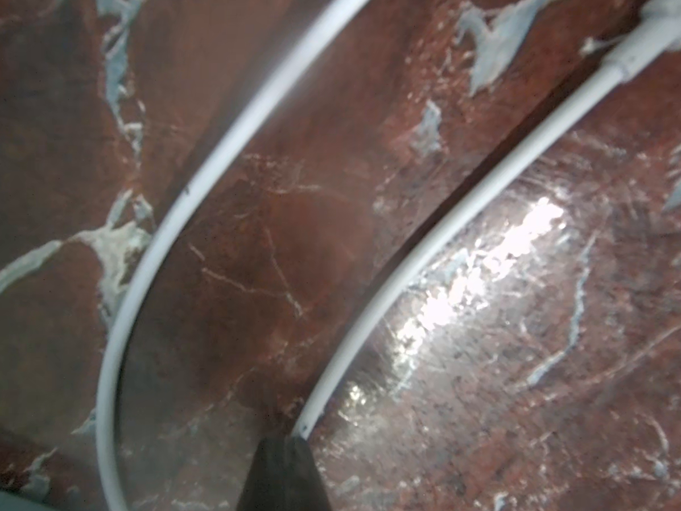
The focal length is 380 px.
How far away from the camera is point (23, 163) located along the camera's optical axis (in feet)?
0.24

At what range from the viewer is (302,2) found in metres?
0.07

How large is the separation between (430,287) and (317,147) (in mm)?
40

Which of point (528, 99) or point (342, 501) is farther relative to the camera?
point (342, 501)

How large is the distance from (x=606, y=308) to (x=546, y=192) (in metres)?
0.03

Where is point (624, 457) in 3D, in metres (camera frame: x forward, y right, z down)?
(0.114, 0.072, 0.048)

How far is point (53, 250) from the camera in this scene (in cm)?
7.9

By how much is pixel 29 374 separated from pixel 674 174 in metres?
0.15

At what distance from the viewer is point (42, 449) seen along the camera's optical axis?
93 millimetres

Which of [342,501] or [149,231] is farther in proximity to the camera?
[342,501]

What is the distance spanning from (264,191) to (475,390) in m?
0.07

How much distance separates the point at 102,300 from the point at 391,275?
69 millimetres

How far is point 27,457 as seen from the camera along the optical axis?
0.09 m

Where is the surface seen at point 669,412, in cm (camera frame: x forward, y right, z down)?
(11.1, 8.0, 3.6)

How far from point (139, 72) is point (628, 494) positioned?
0.16m

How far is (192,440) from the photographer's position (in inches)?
3.85

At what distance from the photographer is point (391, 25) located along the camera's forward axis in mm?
77

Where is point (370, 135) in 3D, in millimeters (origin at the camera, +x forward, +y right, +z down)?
(82, 6, -24)

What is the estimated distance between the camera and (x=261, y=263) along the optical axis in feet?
0.28

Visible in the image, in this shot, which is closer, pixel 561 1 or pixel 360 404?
pixel 561 1

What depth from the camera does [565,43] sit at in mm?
82
